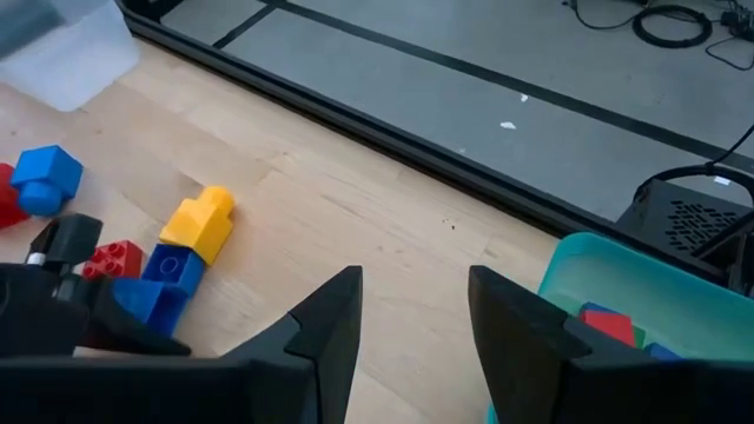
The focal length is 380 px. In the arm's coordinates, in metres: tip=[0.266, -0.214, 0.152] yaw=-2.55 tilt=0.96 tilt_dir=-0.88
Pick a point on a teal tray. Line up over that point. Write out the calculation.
Teal tray: pixel (636, 293)
Where the gripper would land: (428, 383)
Error right in the picture ≈ 0.134 m
Error up in the picture ≈ 0.046 m
Picture right, in the arm's axes = (cos(yaw), sin(yaw)) = (cos(-2.55), sin(-2.55)) = (-0.830, -0.558)
Picture up, in the arm's axes = (-sin(yaw), cos(yaw)) = (0.558, -0.830)
Move = error right × picture right + error up × picture up = 0.134 × (-0.830, -0.558) + 0.046 × (0.558, -0.830) = (-0.086, -0.113) m
Goal = tip + move = (0.266, -0.214) + (-0.086, -0.113) = (0.180, -0.327) m
Length of the move = √((-0.086)² + (-0.113)²) = 0.142 m
Lined up before moving (within 0.02 m)? 0.142 ≥ 0.02, so no
